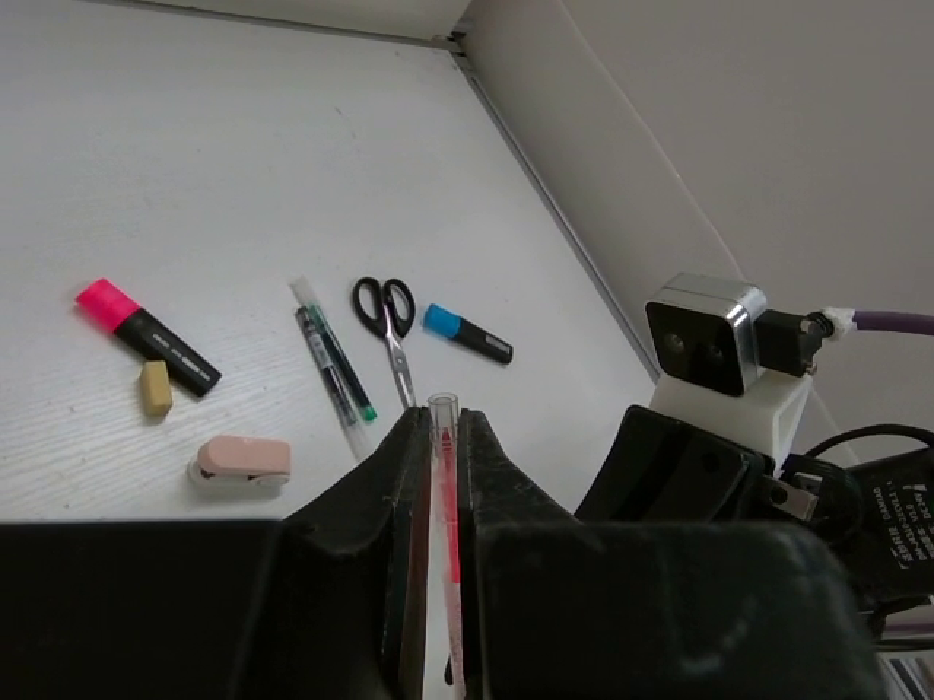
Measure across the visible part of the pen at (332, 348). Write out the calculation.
Real size ≈ 14.0 cm
Edges: (297, 280), (370, 420)
Size in pixels = √((370 - 297)² + (420 - 280)²) = 158 px
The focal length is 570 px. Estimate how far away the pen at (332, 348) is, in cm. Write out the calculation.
Depth = focal length · real size / size in pixels = 570 · 14.0 / 158 = 50.5 cm
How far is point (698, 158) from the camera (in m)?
0.716
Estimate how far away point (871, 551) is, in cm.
23.2
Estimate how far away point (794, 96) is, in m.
0.630
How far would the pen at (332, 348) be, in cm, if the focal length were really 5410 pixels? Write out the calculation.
Depth = focal length · real size / size in pixels = 5410 · 14.0 / 158 = 479.4 cm
